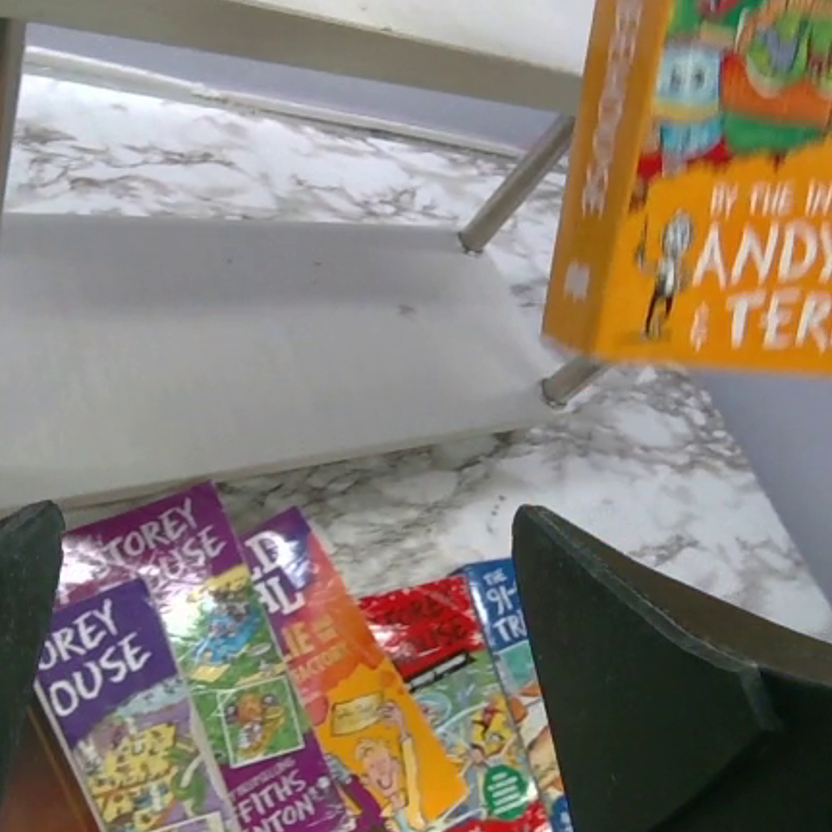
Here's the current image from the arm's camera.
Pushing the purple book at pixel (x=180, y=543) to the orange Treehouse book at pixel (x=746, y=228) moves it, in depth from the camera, closer
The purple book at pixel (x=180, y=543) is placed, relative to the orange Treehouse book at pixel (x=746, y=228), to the left in this shot.
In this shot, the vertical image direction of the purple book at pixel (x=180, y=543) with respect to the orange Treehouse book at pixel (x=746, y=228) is down.
